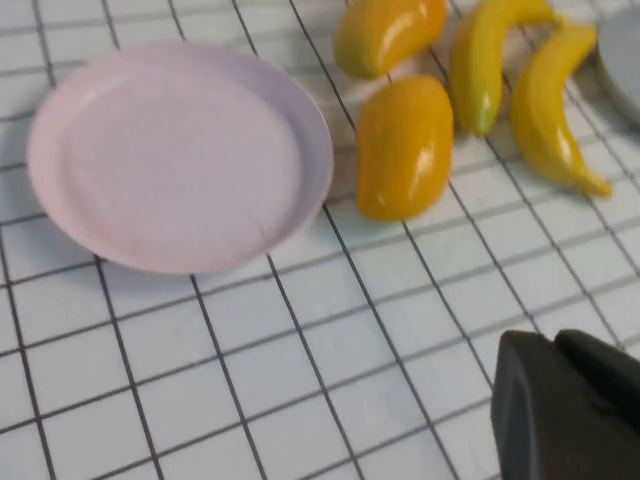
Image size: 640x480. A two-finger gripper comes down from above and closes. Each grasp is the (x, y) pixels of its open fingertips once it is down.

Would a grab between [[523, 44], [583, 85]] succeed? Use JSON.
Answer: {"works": true}

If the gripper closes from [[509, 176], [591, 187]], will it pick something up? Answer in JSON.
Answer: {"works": false, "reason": "slips"}

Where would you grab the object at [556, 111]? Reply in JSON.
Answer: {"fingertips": [[499, 79], [575, 91]]}

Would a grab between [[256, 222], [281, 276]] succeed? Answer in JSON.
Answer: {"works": true}

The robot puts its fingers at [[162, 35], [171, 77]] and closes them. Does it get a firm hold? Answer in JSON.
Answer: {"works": true}

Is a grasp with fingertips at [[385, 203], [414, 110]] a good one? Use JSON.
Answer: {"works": false, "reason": "too_narrow"}

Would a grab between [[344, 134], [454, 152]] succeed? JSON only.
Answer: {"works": true}

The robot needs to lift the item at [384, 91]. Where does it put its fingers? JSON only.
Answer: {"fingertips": [[341, 146], [459, 162]]}

